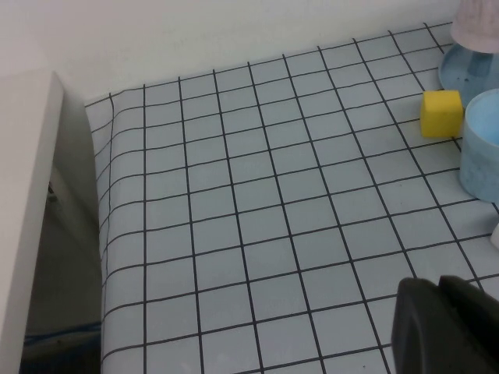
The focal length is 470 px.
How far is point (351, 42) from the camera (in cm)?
70.1
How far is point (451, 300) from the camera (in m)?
0.10
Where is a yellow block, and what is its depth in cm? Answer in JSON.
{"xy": [440, 105], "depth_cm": 53.2}
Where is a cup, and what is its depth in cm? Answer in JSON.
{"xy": [479, 175], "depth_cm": 46.8}
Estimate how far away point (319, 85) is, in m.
0.65
